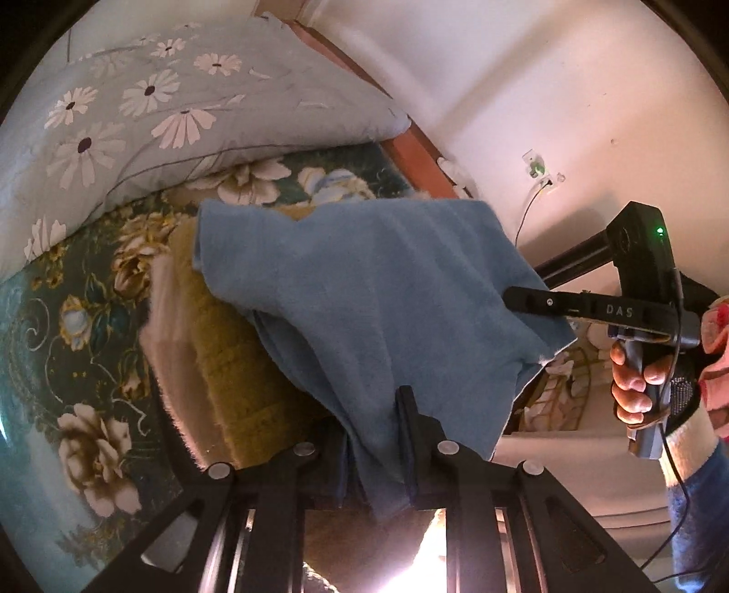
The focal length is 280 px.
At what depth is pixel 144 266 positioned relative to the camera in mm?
310

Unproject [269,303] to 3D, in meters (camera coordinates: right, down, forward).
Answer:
(-0.038, -0.004, 0.106)

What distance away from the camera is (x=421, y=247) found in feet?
0.526

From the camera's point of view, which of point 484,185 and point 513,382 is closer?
point 513,382

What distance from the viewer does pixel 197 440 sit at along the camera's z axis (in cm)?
13.6

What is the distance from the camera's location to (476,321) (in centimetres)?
16.4

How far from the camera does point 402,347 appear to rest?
0.458 feet

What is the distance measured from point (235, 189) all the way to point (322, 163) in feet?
0.649

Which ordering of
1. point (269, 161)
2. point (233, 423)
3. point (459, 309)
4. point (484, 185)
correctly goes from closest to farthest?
point (233, 423) < point (459, 309) < point (269, 161) < point (484, 185)

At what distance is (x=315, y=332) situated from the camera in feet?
0.348

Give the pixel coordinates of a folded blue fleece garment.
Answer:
(374, 292)

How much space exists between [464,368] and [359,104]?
67.8 centimetres

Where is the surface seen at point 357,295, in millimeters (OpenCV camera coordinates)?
(-4, -8, 123)

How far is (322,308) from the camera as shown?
11.2cm

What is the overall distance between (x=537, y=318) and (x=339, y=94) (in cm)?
68.5

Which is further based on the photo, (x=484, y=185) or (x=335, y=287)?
(x=484, y=185)

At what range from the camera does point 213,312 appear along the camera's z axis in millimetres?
126
